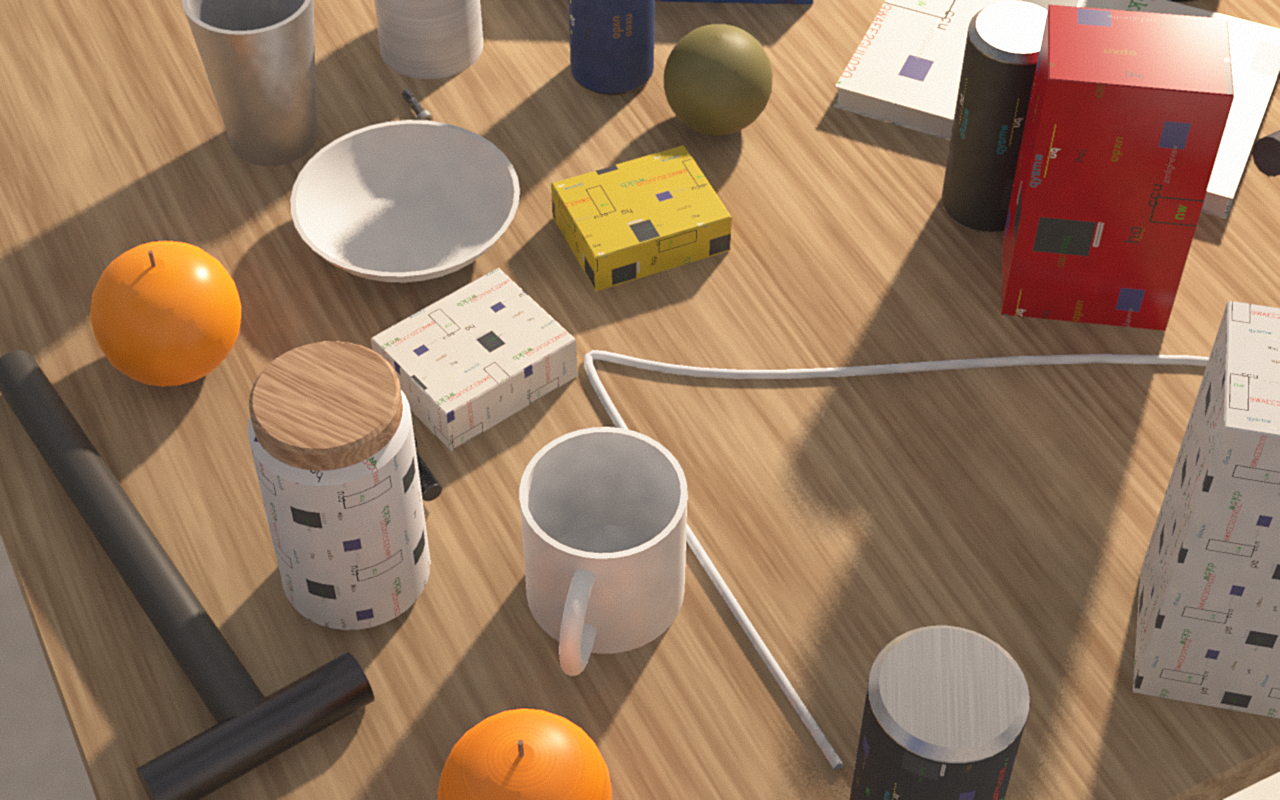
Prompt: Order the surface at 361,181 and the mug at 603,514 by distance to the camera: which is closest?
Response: mug at 603,514

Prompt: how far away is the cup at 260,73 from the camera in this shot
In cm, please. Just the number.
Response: 113.3

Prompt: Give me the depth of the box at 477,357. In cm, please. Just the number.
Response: 105.1

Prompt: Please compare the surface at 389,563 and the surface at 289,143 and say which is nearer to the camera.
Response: surface at 389,563

